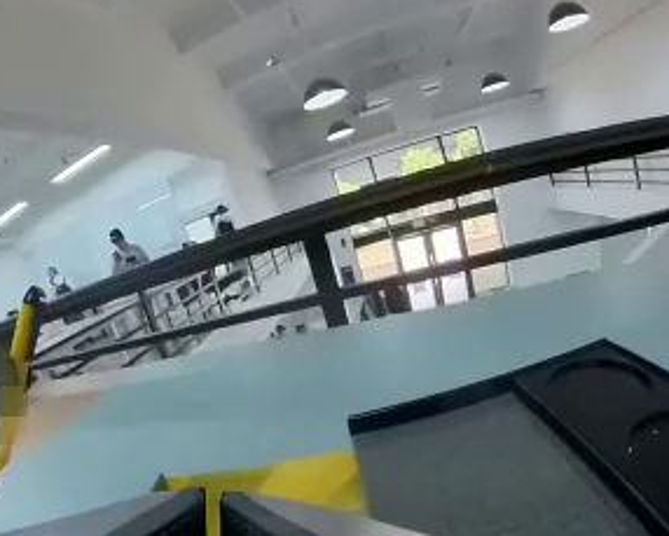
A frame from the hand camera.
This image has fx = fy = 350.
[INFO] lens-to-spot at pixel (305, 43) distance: 14.9 feet
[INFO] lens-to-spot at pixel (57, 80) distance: 6.1 feet
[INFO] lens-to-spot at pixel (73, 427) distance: 1.8 feet
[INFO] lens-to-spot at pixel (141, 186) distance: 14.9 feet
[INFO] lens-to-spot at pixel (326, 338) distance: 2.5 feet
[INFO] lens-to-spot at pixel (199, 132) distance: 13.5 feet
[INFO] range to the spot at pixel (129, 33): 9.2 feet
